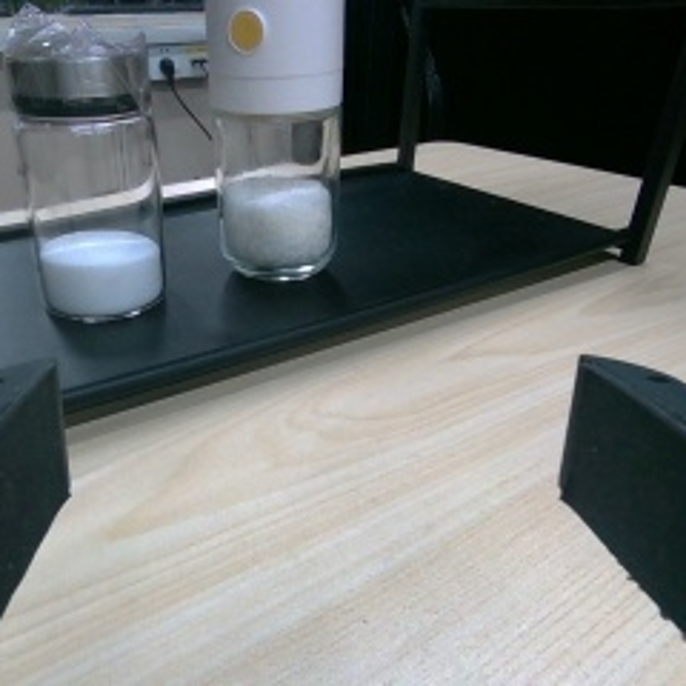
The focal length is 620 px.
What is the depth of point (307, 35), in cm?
24.8
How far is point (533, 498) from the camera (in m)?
0.187
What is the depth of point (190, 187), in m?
0.508
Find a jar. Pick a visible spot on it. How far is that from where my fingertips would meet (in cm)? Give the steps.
Where the fingertips would meet: pixel (318, 384), depth ~ 11.4 cm
Jar: pixel (81, 130), depth ~ 23.3 cm
Forward = object depth - fingertip depth = 23.3 - 11.4 = 11.9 cm
Right of the fingertips ~ -7.9 cm
Down from the fingertips ~ -8.8 cm
Total distance = sqrt(forward**2 + right**2 + down**2) = sqrt(11.9**2 + (-7.9)**2 + (-8.8)**2) = 16.8 cm
